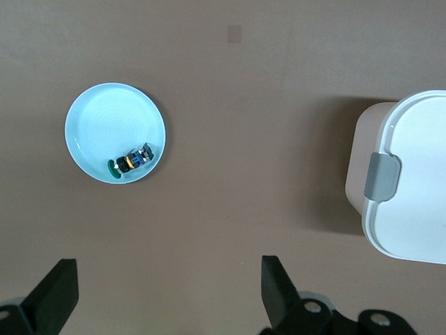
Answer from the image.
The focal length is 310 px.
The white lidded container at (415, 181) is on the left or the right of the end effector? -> Right
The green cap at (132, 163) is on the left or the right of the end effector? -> Left
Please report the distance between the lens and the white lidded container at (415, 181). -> Approx. 0.416 meters
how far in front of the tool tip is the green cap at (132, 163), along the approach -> Approx. 0.387 meters
